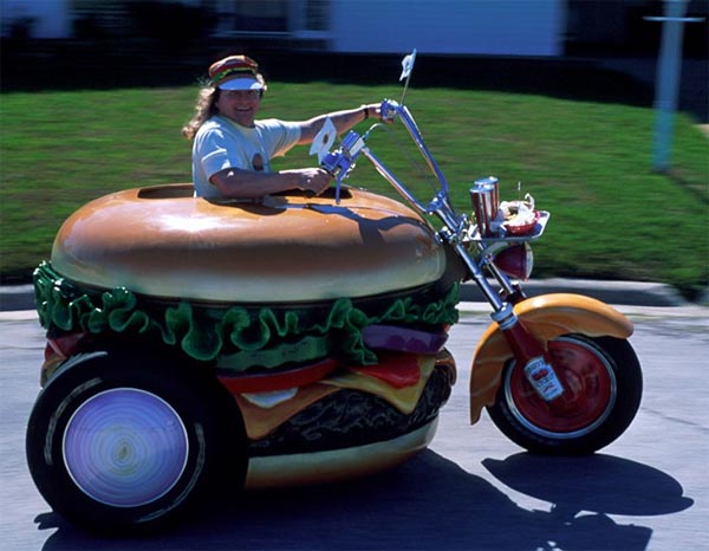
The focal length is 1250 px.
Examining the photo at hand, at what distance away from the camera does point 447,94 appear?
12.4 m

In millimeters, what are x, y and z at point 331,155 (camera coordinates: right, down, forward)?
(-89, -462, 4812)

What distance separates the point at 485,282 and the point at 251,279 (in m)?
1.01

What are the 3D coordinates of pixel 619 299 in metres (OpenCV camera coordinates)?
(1.61, 0.15, 7.57)

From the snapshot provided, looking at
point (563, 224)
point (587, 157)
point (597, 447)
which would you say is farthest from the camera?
point (587, 157)

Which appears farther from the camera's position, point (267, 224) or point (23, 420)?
point (23, 420)

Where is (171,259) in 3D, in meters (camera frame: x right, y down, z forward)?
(-0.64, -0.06, 4.39)

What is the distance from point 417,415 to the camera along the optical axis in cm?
474

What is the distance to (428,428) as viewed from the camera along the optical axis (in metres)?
4.81

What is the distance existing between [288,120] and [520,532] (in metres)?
7.19

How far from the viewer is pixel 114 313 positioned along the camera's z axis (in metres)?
4.36

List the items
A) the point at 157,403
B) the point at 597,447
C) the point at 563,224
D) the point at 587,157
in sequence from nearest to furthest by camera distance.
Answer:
1. the point at 157,403
2. the point at 597,447
3. the point at 563,224
4. the point at 587,157

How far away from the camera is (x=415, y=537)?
4438mm

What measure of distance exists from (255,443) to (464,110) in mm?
7663

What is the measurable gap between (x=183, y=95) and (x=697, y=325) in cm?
661

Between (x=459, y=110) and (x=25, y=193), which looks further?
(x=459, y=110)

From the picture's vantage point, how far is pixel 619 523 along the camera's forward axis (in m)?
4.59

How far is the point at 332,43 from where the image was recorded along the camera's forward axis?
15688 mm

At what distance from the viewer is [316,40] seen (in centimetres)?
1574

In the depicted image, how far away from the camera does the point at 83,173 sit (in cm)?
965

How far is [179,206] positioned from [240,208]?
0.77 feet

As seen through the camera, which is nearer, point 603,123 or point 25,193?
point 25,193

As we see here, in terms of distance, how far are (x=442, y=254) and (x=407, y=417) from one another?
0.67m
